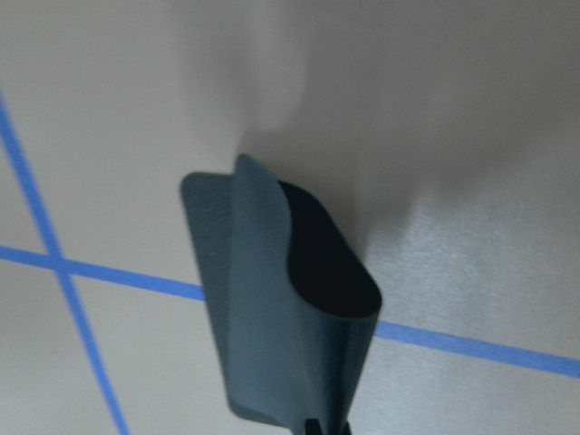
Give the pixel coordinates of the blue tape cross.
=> 55,263
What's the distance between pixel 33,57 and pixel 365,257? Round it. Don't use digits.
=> Fifteen centimetres.
